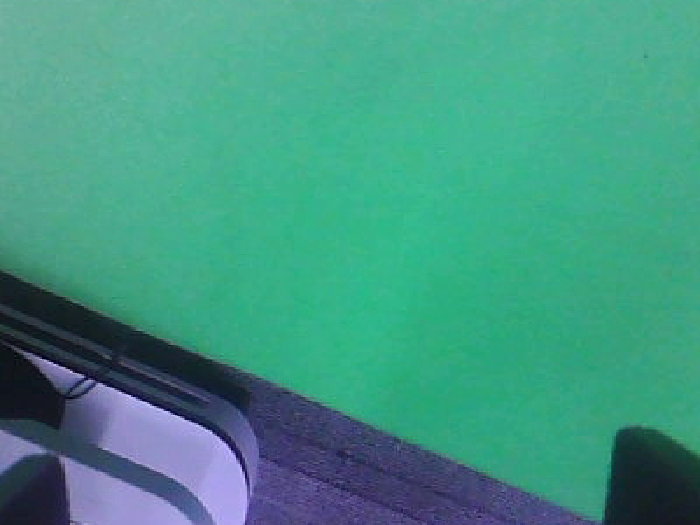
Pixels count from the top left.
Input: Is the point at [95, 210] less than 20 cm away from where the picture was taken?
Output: No.
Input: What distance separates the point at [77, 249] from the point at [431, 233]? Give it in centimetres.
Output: 13
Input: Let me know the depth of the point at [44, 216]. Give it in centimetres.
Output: 32
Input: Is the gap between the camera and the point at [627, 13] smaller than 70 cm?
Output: Yes.
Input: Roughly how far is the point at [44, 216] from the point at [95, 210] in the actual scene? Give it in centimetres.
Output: 2
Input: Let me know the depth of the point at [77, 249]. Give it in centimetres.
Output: 32
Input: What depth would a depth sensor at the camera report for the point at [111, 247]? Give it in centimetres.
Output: 32
